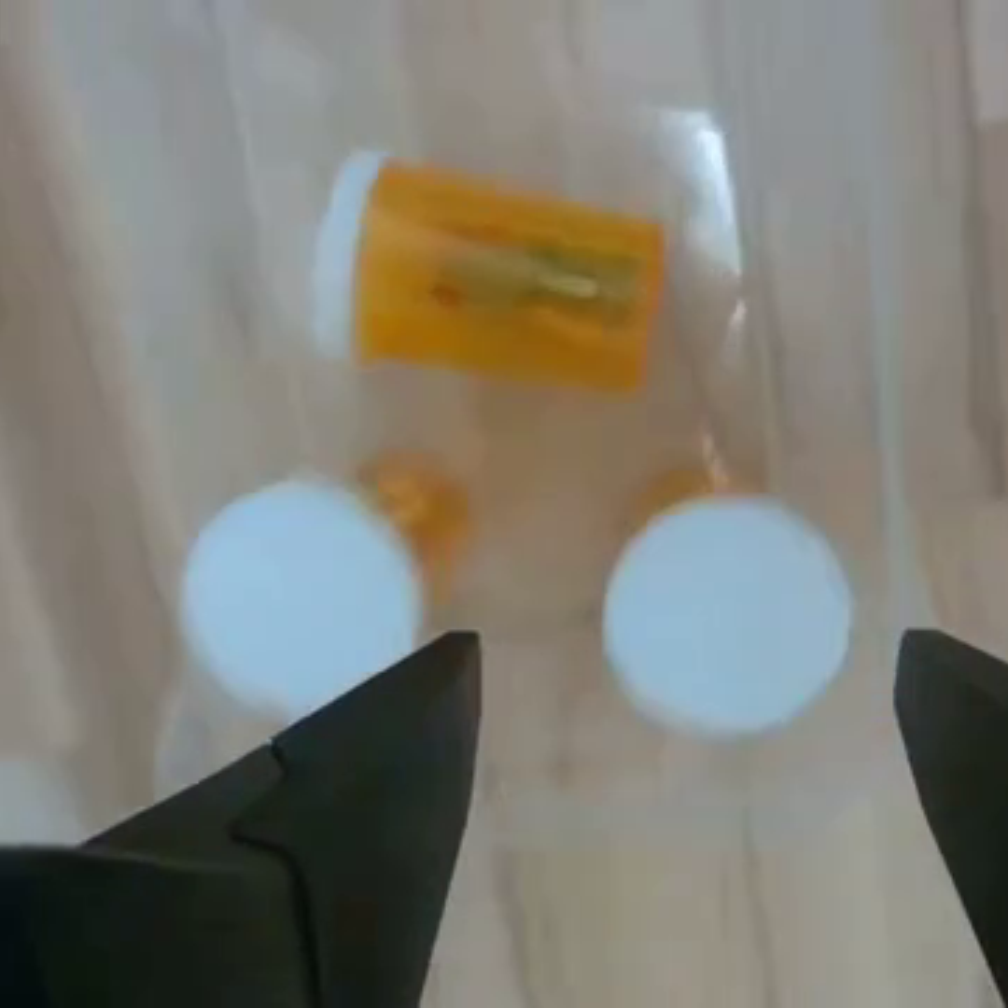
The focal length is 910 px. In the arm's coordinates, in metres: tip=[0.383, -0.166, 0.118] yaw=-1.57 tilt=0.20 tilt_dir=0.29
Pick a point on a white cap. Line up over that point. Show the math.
White cap: at (729, 589)
Going straight down, the gripper lands at: (683, 559)
Error right in the image ≈ 0.008 m
Error up in the image ≈ -0.005 m
Image right, in the arm's axes = (cos(yaw), sin(yaw)) = (cos(-1.57), sin(-1.57)) = (0.001, -1.000)
Image up, in the arm's axes = (-sin(yaw), cos(yaw)) = (1.000, 0.001)
Move = error right × image right + error up × image up = 0.008 × (0.001, -1.000) + (-0.005) × (1.000, 0.001) = (-0.005, -0.008) m
Goal = tip + move = (0.383, -0.166) + (-0.005, -0.008) = (0.378, -0.174) m
Length of the move = √((-0.005)² + (-0.008)²) = 0.009 m
Lined up to begin with (within 0.02 m)? 0.009 < 0.02, so yes
